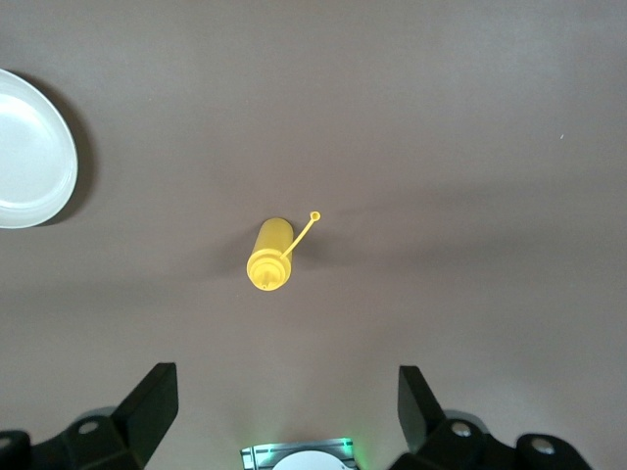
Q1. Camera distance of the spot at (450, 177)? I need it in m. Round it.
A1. The spot at (450, 177) sits about 0.53 m away.

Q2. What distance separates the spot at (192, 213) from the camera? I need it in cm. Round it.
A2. It's about 53 cm away.

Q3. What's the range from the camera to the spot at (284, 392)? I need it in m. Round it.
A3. The depth is 0.62 m.

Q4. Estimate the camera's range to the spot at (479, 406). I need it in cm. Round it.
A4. Somewhere near 65 cm.

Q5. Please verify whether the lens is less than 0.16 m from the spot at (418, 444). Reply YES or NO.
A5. YES.

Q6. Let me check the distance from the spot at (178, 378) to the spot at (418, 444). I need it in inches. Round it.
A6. The distance is about 23 in.

